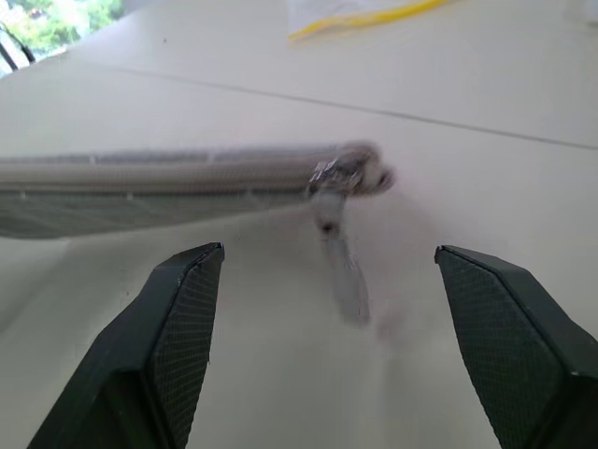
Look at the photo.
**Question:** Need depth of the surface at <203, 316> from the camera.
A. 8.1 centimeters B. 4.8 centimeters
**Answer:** A. 8.1 centimeters

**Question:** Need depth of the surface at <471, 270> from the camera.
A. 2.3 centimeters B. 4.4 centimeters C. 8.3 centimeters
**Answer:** C. 8.3 centimeters

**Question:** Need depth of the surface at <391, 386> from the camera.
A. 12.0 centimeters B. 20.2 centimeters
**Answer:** A. 12.0 centimeters

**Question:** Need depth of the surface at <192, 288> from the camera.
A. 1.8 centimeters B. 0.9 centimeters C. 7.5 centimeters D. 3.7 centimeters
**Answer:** C. 7.5 centimeters

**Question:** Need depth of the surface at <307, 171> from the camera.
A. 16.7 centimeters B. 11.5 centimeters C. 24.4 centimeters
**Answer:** B. 11.5 centimeters

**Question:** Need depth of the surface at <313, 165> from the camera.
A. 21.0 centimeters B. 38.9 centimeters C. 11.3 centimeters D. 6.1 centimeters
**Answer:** C. 11.3 centimeters

